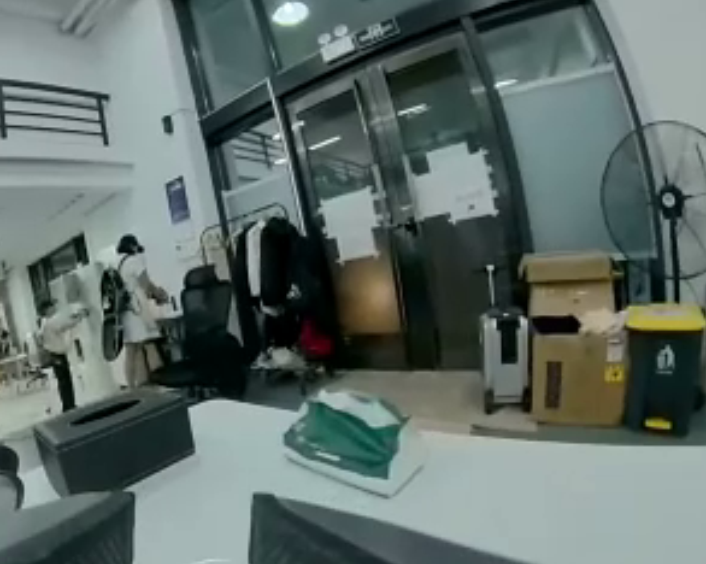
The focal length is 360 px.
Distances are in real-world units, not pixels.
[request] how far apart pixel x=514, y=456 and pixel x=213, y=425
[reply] roughly 1.5 ft
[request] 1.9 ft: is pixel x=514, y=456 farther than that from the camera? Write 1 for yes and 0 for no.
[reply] 0
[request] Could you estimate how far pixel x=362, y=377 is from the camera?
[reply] The camera is 10.1 ft from pixel x=362, y=377.
